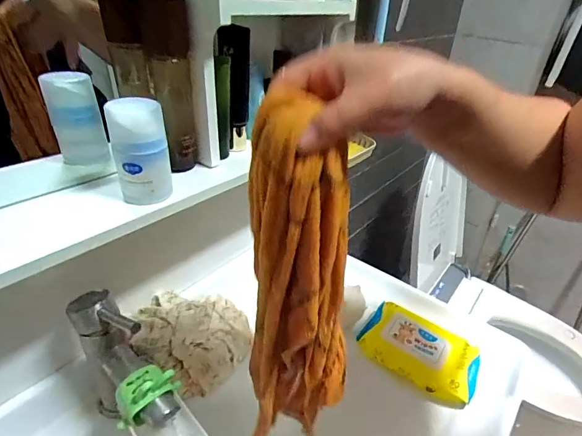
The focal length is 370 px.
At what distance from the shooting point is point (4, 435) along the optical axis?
431 mm

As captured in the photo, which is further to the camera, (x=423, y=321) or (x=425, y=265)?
(x=425, y=265)

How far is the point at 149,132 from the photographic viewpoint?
1.136 feet

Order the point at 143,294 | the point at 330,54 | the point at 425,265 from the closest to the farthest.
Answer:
the point at 330,54
the point at 143,294
the point at 425,265

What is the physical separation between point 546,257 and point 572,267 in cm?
11.1

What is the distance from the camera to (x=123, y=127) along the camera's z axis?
1.118ft

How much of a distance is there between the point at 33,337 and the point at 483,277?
64.81 inches

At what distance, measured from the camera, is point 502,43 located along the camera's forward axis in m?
0.980

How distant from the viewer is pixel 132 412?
36.4 cm

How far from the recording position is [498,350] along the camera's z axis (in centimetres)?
100.0

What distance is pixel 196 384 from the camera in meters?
0.491

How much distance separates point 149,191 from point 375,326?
37.1 centimetres

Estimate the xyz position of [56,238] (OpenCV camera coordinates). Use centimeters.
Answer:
(-24.6, 2.2, 42.0)

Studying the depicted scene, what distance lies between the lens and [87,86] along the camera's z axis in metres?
0.424

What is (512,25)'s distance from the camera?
0.968 m

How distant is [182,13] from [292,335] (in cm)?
30.5

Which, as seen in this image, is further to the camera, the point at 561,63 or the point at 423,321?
the point at 561,63

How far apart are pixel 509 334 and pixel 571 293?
52.2cm

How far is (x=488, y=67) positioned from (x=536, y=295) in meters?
1.100

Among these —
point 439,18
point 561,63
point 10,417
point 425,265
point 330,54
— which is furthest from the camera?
point 425,265

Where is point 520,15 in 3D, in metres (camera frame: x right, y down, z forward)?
(0.629, -0.555, 0.956)

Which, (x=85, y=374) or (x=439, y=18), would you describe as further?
(x=439, y=18)

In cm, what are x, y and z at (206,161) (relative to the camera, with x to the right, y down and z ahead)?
(-10.0, -6.8, 45.6)
